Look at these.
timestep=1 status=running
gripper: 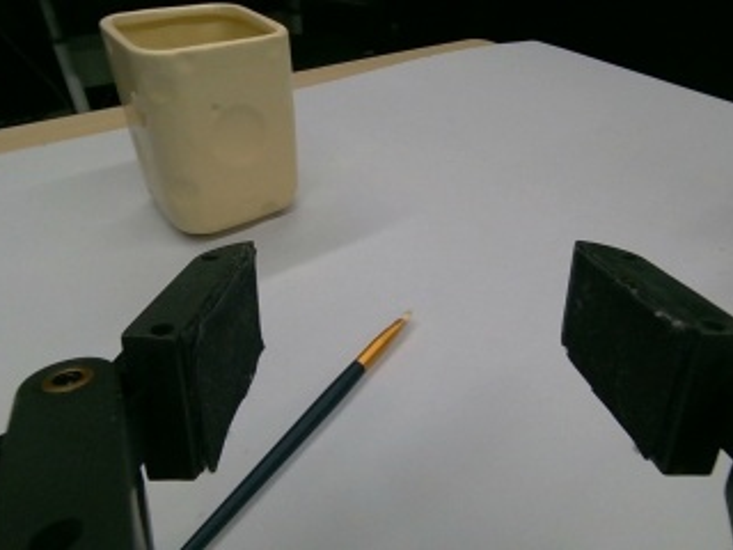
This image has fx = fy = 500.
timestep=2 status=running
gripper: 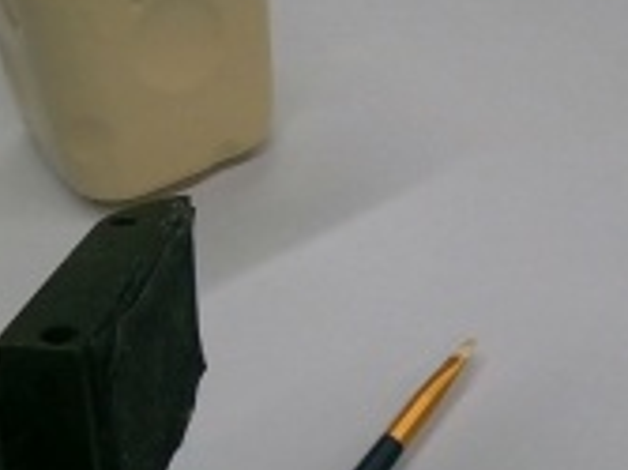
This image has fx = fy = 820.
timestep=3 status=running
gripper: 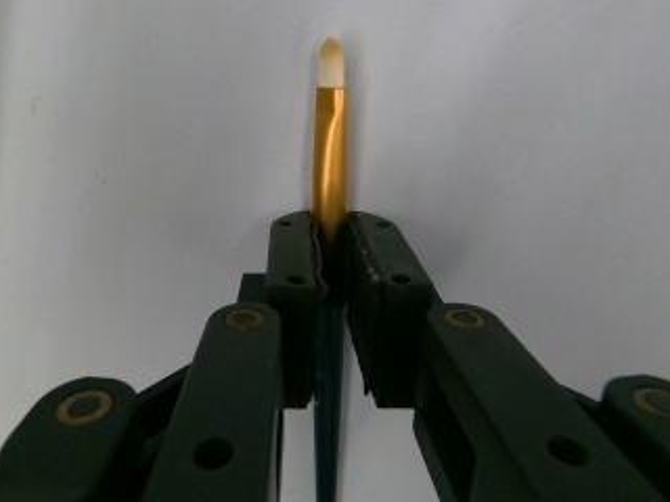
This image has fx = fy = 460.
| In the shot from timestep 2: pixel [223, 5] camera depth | 26.5 cm |
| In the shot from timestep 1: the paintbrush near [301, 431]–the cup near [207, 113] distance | 16.3 cm |
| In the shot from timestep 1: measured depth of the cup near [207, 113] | 25.3 cm |
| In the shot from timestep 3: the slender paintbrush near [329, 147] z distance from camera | 9.4 cm |
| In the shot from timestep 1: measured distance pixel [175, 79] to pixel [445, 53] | 44.6 cm |
